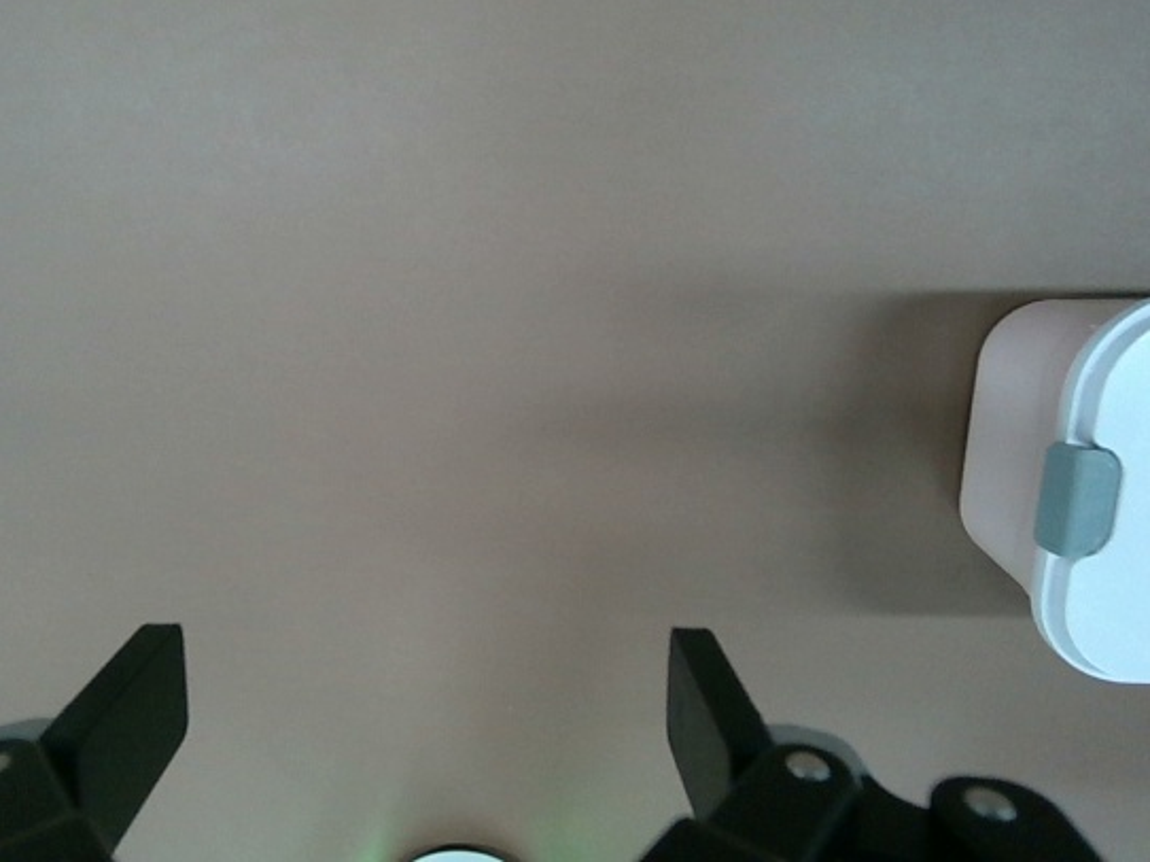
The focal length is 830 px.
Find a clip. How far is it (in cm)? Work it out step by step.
Pixel: (1070, 497)
Endpoints: (1069, 558), (1087, 445)
Size in the image = sqrt((1087 - 1069)^2 + (558 - 445)^2) = 114 px
Physical size ≈ 6.7 cm
Distance from the camera = focal length * physical size / size in the image = 830 * 6.7 / 114 = 48.8 cm
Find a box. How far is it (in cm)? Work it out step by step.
Pixel: (1011, 461)
Endpoints: (1054, 300), (1054, 648)
Size in the image = 648 - 300 = 348 px
Physical size ≈ 22.3 cm
Distance from the camera = focal length * physical size / size in the image = 830 * 22.3 / 348 = 53.2 cm
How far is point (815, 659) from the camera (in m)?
0.660
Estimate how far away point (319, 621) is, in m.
0.657
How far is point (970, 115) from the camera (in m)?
0.571
